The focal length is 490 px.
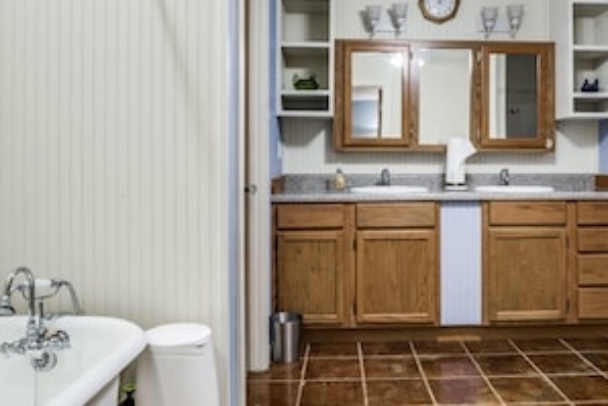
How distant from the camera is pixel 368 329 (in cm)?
307

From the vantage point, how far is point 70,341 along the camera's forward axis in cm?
161

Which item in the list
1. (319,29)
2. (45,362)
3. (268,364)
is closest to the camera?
(45,362)

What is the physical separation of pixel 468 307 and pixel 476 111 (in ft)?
4.30

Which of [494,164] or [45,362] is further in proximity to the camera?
[494,164]

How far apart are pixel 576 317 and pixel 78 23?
3.04 m

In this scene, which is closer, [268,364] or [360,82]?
[268,364]

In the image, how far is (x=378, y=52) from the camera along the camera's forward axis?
129 inches

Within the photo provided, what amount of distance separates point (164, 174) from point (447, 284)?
1.91 meters

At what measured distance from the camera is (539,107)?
129 inches

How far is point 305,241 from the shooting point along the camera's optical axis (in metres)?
2.95

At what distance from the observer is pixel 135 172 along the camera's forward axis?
179cm

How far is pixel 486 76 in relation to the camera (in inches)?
129

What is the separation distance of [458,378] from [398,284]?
2.06ft

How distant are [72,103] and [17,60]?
0.80 feet

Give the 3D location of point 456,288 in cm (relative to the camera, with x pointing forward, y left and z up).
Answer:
(298, -93, -50)

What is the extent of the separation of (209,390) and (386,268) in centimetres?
157

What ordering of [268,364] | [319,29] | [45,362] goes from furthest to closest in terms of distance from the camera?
[319,29], [268,364], [45,362]

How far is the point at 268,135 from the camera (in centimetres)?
274

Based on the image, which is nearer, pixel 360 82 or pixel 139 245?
pixel 139 245

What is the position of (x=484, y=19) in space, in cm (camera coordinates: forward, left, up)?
(329, -128, 130)

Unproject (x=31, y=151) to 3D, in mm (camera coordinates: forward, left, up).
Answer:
(1802, 949, 190)

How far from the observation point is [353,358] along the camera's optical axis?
9.38 feet
